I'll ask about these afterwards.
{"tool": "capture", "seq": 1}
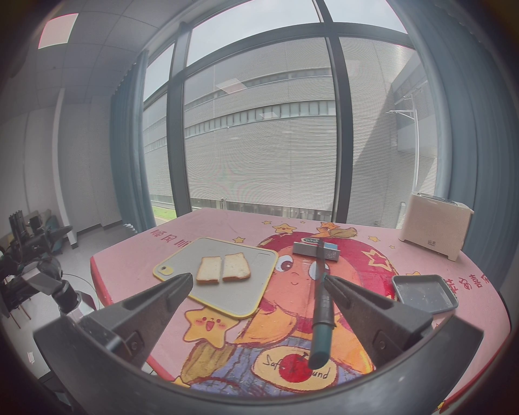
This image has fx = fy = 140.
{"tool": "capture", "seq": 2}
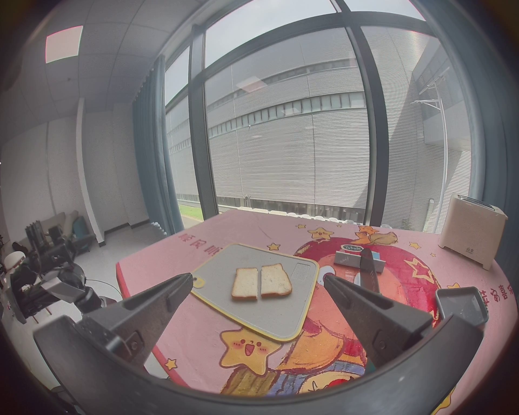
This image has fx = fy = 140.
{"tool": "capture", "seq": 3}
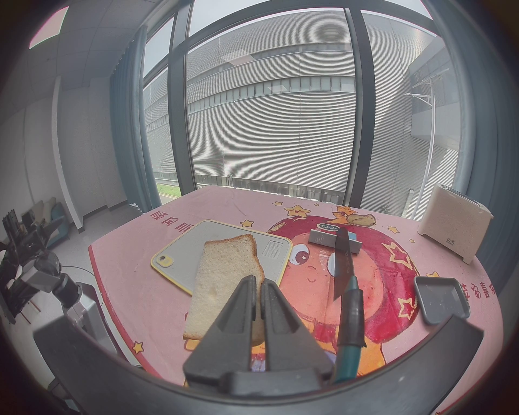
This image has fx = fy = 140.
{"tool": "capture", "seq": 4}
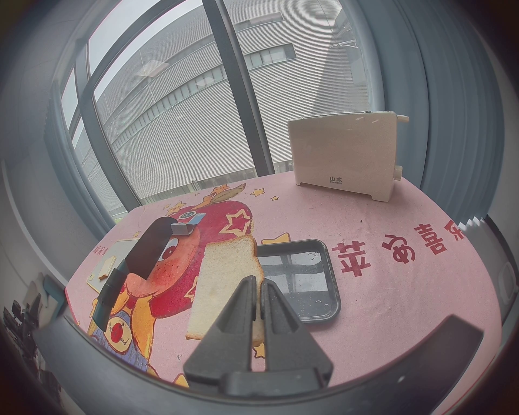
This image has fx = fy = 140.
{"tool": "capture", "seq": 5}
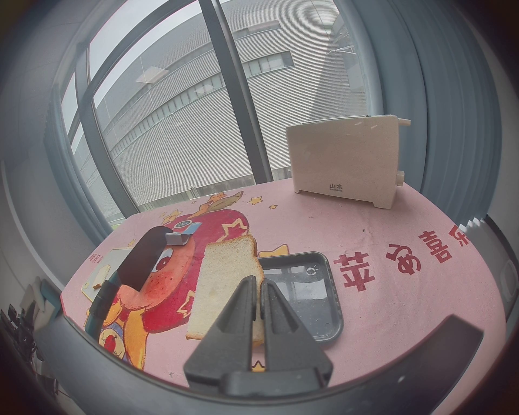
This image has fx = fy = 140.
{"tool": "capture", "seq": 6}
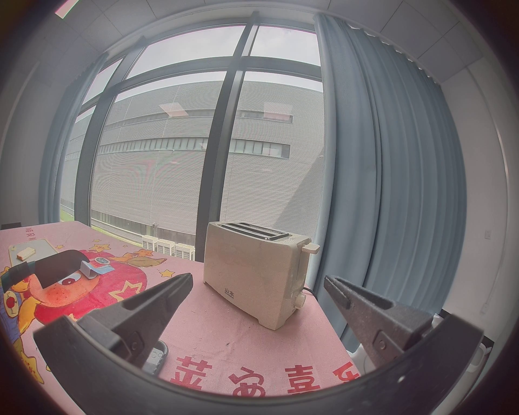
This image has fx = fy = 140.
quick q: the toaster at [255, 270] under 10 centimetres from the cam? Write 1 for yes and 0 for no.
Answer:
0
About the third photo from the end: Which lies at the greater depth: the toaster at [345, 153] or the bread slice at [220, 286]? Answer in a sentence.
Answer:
Between the toaster at [345, 153] and the bread slice at [220, 286], the one lying at greater depth is the toaster.
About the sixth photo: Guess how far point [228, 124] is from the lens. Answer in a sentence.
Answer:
The distance from the camera to point [228, 124] is 71.9 centimetres.
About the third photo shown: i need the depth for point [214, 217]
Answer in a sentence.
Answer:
Along the camera's viewing axis, point [214, 217] is 41.5 centimetres out.
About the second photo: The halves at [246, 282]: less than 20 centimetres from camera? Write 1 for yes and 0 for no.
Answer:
0
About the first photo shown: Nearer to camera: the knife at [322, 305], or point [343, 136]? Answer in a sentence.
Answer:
Measured from the camera, the closer of the knife at [322, 305] and point [343, 136] is the knife at [322, 305].
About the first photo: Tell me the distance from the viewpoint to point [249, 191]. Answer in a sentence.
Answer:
The range from the camera to point [249, 191] is 110.0 centimetres.
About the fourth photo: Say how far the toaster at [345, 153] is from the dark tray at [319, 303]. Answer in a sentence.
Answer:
The toaster at [345, 153] and the dark tray at [319, 303] sit about 24.4 centimetres from each other.
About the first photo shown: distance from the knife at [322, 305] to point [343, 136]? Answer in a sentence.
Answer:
Measured point to point, the knife at [322, 305] and point [343, 136] are 77.3 centimetres apart.
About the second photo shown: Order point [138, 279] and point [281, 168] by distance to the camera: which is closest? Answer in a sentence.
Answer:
Between point [138, 279] and point [281, 168], the one more in the foreground is point [138, 279].
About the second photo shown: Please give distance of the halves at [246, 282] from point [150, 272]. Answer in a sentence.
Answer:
Going straight from the halves at [246, 282] to point [150, 272] covers 26.6 centimetres.
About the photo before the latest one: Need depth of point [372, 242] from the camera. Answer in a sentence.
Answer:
Looking through the camera, point [372, 242] is about 16.7 centimetres away.
